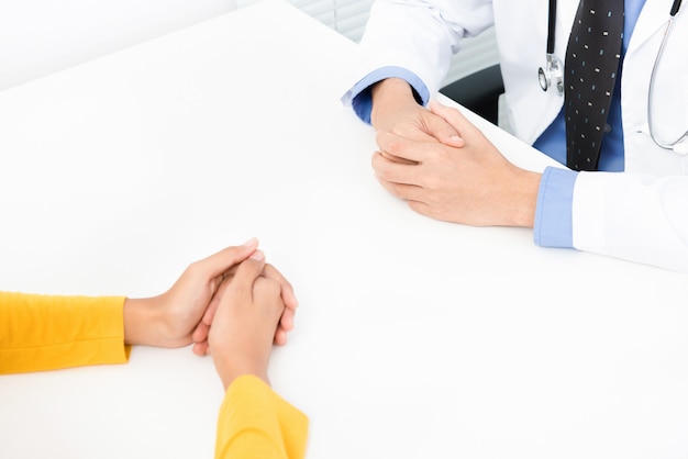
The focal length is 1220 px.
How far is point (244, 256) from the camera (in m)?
1.098
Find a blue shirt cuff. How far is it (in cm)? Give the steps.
Location: (378, 76)
Edge pixels: (343, 100), (421, 80)
Size in pixels = sqrt((421 - 343)^2 + (100 - 80)^2) = 81 px
Physical size: about 8.7 cm
Distance from the camera = focal length * physical size / size in pixels = 1220 * 8.7 / 81 = 131.0 cm
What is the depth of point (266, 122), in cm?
131.0
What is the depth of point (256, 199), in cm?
120.2
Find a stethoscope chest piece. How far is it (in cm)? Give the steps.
Location: (552, 75)
Edge pixels: (550, 53), (558, 94)
Size in pixels = sqrt((558 - 550)^2 + (94 - 53)^2) = 42 px
Physical size: about 4.7 cm
Distance from the camera = focal length * physical size / size in pixels = 1220 * 4.7 / 42 = 136.5 cm
